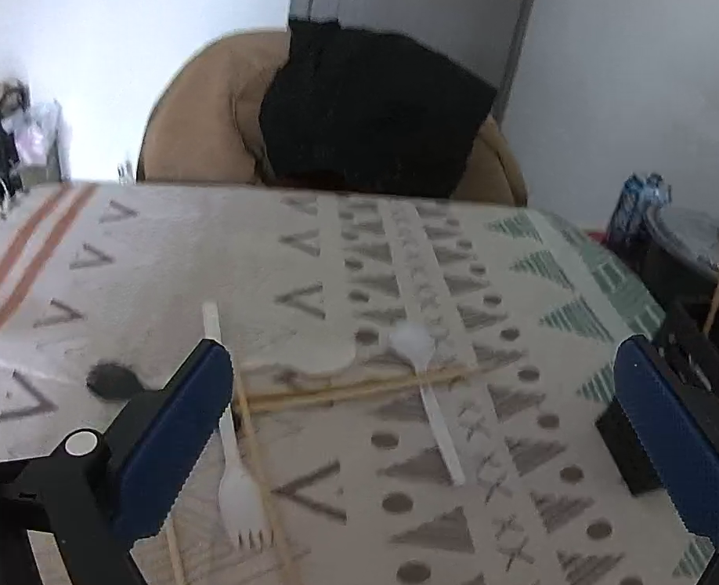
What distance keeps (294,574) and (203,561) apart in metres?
0.048

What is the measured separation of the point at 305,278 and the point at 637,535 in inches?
12.96

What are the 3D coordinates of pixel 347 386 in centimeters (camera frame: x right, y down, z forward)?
(-0.9, 6.5, 33.2)

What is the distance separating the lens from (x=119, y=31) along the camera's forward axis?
4.465 ft

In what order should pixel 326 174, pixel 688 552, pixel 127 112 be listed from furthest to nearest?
pixel 127 112
pixel 326 174
pixel 688 552

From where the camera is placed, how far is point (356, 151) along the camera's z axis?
573mm

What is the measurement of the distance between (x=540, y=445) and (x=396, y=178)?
391mm

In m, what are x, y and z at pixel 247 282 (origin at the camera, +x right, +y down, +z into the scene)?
(-0.094, -0.006, 0.401)

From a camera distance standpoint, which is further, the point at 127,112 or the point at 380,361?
the point at 127,112

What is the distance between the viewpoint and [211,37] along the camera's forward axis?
4.724 feet

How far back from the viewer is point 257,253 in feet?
1.425

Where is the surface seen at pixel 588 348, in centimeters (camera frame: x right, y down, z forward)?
(20.0, 5.6, 39.3)

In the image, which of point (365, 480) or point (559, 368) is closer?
point (365, 480)

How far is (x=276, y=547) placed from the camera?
0.236 meters

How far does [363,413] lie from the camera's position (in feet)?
1.046

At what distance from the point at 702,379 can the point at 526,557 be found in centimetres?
14.6

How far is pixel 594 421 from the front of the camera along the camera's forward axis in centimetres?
32.9

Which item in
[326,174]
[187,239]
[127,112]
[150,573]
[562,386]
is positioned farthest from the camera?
[127,112]

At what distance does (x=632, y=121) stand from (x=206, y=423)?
1.305 meters

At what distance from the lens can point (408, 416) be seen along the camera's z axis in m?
0.321

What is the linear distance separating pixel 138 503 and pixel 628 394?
4.13 inches

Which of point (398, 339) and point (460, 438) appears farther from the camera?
point (398, 339)

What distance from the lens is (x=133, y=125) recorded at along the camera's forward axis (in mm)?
1589
